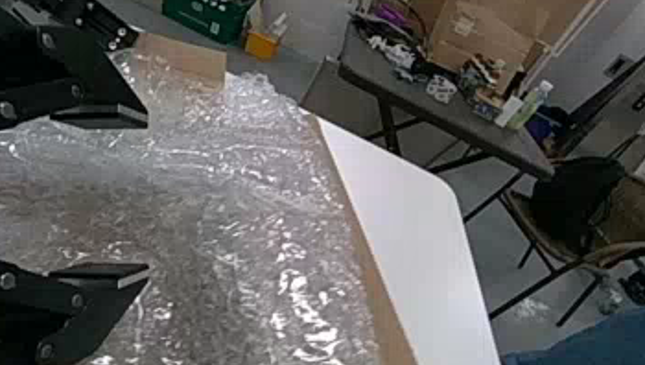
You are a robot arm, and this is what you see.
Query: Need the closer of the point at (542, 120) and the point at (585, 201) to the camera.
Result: The point at (585, 201)
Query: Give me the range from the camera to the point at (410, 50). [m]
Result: Approx. 1.52 m
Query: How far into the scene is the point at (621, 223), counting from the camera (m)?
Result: Approx. 1.73 m
